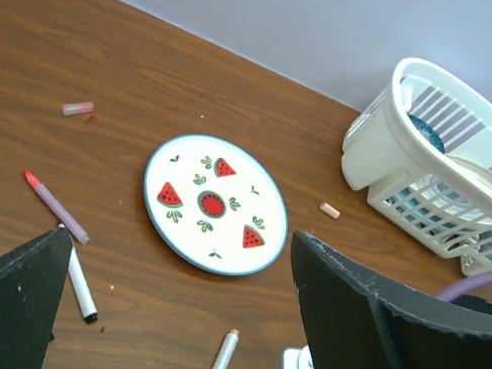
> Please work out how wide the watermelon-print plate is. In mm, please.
204 millimeters
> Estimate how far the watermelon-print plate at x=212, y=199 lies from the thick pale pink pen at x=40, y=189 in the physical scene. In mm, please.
212 millimeters
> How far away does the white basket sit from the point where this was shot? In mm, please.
583 millimeters
